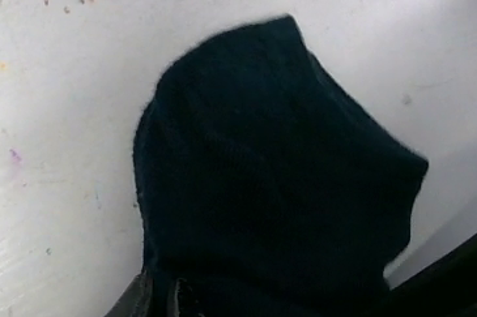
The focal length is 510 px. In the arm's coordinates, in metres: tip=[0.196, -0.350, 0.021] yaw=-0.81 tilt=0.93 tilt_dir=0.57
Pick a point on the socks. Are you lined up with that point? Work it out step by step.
Socks: at (276, 174)
Spot straight below the gripper: (154, 284)
Gap right in the picture ≈ 0.036 m
Gap up in the picture ≈ 0.035 m
Picture right, in the arm's axes = (cos(yaw), sin(yaw)) = (cos(-0.81), sin(-0.81)) = (0.689, -0.724)
Picture up, in the arm's axes = (-sin(yaw), cos(yaw)) = (0.724, 0.689)
Move = gap right · picture right + gap up · picture up = 0.036 · (0.689, -0.724) + 0.035 · (0.724, 0.689) = (0.050, -0.002) m
New position = tip + move = (0.196, -0.350) + (0.050, -0.002) = (0.246, -0.352) m
Distance to move = √(0.050² + (-0.002)²) = 0.050 m
Lined up (within 0.02 m)? 0.050 ≥ 0.02, so no
